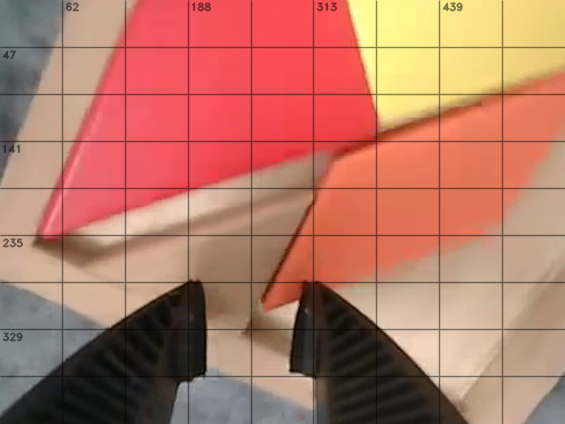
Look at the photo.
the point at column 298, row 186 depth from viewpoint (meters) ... 0.12
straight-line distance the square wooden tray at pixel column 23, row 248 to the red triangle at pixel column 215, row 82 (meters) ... 0.05
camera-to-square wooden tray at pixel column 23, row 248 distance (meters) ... 0.12
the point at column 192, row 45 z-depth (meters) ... 0.11
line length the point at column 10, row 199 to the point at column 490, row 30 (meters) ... 0.09
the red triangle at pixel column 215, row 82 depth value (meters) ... 0.11
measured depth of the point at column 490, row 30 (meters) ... 0.11
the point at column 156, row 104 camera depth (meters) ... 0.11
